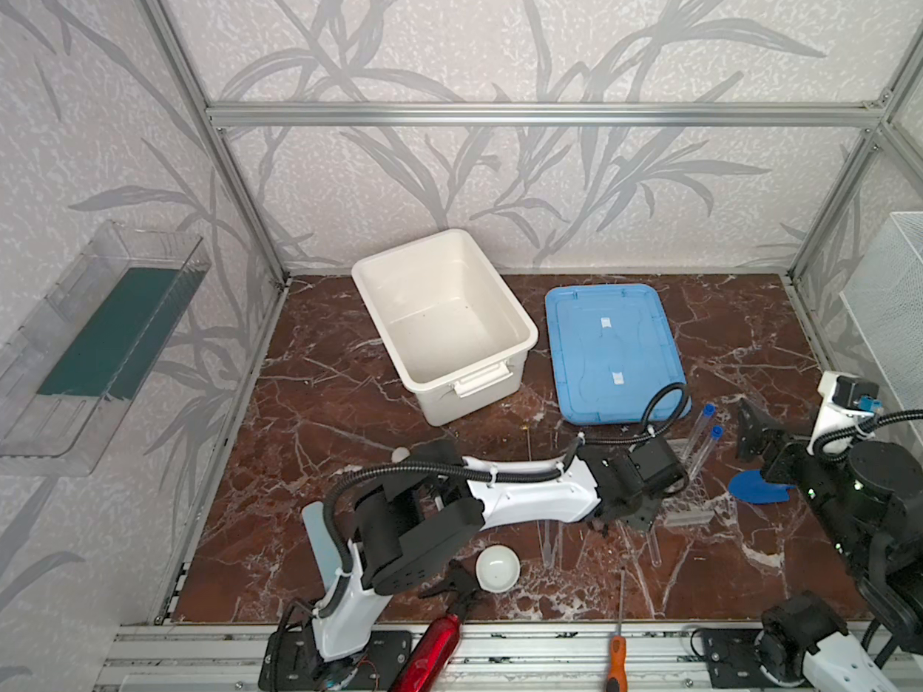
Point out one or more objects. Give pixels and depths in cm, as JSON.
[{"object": "red spray bottle", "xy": [422, 670], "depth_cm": 70.8}, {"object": "white plastic storage bin", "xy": [461, 338], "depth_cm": 111.8}, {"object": "small white bowl", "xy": [497, 566], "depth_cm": 82.5}, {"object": "orange handled screwdriver", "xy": [615, 686], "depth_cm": 71.3}]
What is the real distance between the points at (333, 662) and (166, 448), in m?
0.485
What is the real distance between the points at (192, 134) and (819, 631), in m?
1.200
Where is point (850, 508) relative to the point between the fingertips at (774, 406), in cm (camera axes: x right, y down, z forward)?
-2.0, 6.3, -18.9
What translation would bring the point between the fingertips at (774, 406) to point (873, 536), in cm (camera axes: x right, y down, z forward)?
-0.7, 8.4, -20.2
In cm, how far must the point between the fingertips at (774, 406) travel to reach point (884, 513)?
22.1
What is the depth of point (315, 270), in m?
1.263
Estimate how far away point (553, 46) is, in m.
0.903
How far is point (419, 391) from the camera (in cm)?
84.8
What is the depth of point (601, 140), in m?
1.035
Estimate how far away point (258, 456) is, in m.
0.959
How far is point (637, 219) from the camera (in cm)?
118.2
